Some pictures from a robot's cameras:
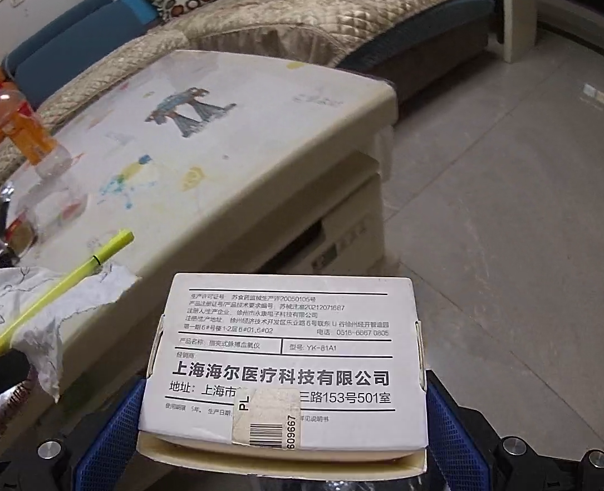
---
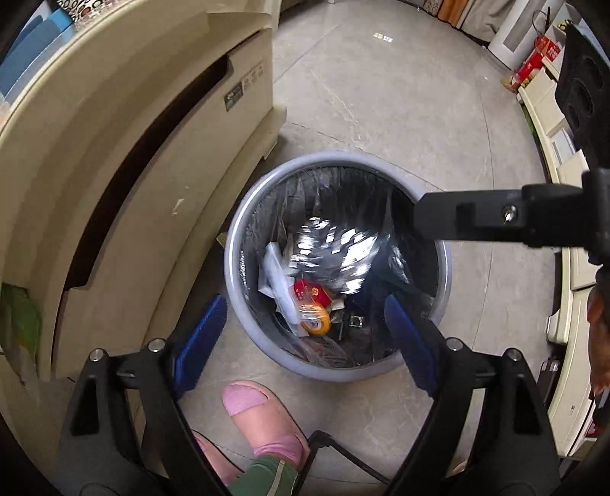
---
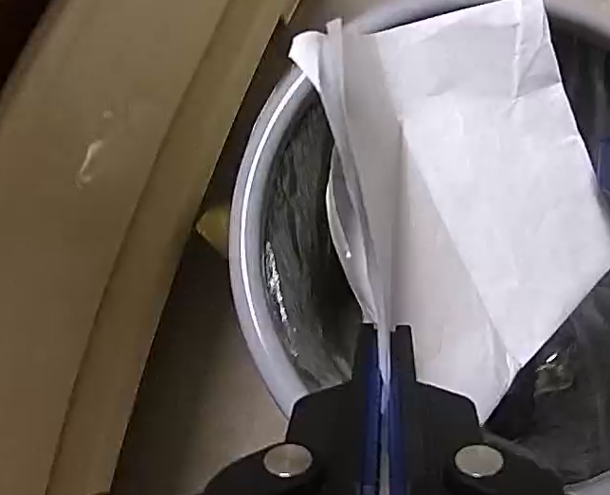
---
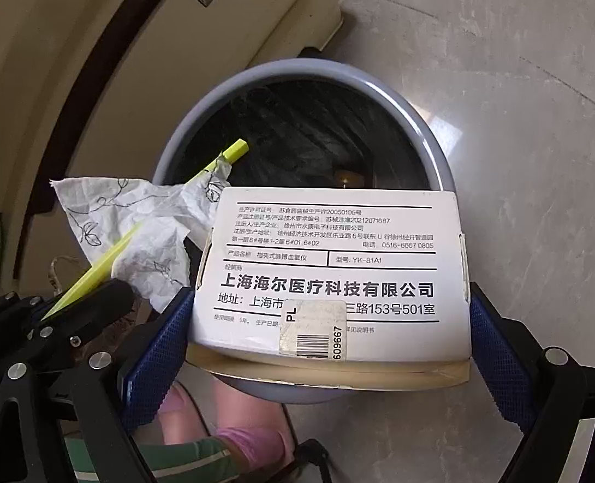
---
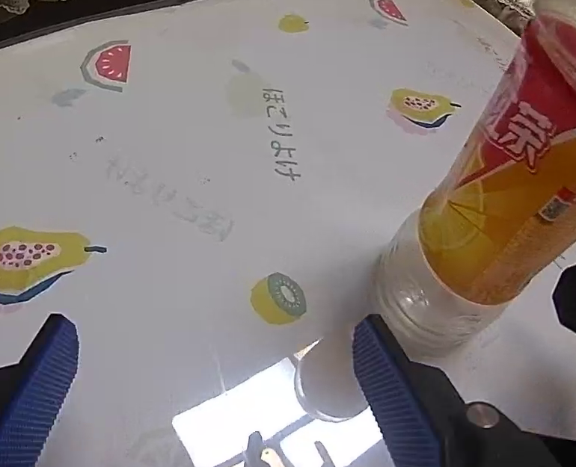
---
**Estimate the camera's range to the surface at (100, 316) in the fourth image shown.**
12.7 cm or so.

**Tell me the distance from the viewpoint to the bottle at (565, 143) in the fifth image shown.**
Depth: 11.8 cm.

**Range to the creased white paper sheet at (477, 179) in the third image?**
About 15.9 cm from the camera.

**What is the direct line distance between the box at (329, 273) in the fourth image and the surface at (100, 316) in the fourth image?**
10.2 cm or so.

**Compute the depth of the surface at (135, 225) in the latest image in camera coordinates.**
About 22.1 cm from the camera.

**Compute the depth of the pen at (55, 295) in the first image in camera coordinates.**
Maybe 14.8 cm.

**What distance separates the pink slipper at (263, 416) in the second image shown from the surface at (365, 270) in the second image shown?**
approx 32.6 cm

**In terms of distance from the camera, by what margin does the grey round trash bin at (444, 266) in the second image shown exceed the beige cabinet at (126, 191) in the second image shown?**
4.6 cm more distance.

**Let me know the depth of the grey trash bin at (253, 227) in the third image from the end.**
I'd estimate 23.4 cm.

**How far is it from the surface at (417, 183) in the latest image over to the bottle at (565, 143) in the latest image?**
Around 16.6 cm, point to point.

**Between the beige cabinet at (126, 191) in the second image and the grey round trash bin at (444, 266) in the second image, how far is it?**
It's about 35.1 cm.

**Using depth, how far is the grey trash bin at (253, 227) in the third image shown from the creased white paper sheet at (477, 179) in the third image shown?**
They're about 10.2 cm apart.

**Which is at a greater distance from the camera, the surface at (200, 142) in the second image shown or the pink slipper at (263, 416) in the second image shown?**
I'd go with the pink slipper at (263, 416) in the second image shown.

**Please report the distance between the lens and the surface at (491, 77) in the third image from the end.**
Roughly 16.8 cm from the viewpoint.

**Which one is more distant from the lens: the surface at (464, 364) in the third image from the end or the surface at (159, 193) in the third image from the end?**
The surface at (159, 193) in the third image from the end is farther.

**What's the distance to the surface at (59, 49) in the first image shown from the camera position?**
Maybe 130.4 cm.

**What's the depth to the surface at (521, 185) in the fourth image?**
I'd estimate 35.5 cm.

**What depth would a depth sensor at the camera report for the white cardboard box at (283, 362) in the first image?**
The camera is 9.8 cm from the white cardboard box at (283, 362) in the first image.

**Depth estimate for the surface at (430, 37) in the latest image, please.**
The surface at (430, 37) in the latest image sits about 41.0 cm away.

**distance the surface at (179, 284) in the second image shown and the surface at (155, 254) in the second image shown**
Close to 10.3 cm.

